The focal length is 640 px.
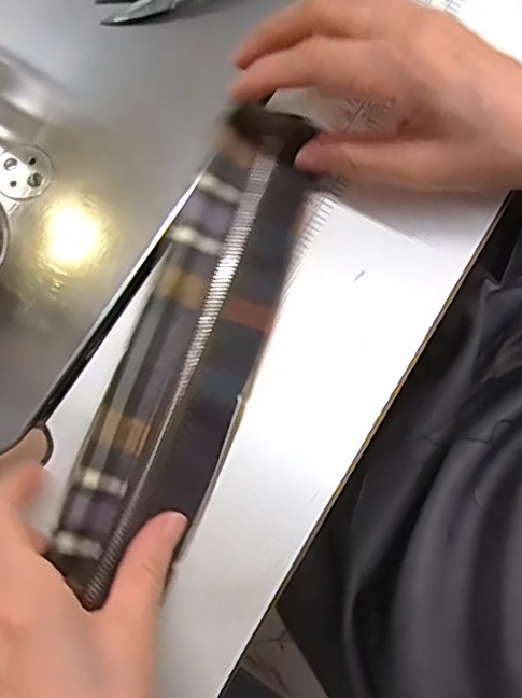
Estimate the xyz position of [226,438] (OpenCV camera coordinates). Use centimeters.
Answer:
(-1.4, 3.8, 26.9)

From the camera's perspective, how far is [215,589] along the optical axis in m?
0.263

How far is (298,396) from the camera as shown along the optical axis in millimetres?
277

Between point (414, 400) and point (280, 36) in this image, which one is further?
point (414, 400)

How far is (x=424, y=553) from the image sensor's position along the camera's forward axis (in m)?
0.323

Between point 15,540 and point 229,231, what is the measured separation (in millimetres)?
152

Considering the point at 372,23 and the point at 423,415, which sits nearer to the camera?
the point at 372,23

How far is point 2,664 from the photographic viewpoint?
0.190 metres

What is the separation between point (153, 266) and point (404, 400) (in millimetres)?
182

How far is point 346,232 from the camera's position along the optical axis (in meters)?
0.290

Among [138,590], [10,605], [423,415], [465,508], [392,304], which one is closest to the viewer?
[10,605]

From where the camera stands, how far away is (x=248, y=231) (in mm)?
286

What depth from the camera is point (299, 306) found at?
0.281 metres

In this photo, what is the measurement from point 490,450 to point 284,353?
0.140m

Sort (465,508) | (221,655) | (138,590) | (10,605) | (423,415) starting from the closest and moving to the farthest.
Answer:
1. (10,605)
2. (138,590)
3. (221,655)
4. (465,508)
5. (423,415)

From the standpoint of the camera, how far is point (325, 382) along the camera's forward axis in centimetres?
28.0

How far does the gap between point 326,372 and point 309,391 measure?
12 millimetres

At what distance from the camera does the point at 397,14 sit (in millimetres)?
241

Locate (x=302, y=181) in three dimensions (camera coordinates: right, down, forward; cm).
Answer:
(2.0, -7.7, 29.5)

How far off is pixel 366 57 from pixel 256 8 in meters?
0.118

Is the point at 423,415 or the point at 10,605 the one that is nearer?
the point at 10,605

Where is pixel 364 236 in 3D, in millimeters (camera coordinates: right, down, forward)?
(47, -51, 290)
